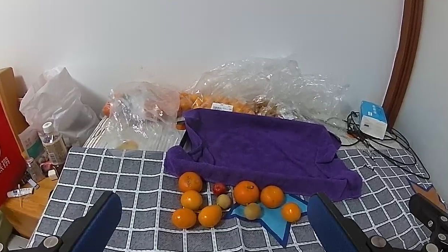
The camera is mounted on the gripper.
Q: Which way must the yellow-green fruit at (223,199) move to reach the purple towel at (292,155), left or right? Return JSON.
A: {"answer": "right"}
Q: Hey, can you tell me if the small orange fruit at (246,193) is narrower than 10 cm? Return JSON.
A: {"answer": true}
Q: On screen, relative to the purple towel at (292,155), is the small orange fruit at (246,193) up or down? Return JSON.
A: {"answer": "down"}
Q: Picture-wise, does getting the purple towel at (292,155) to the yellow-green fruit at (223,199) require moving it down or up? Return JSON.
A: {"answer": "down"}
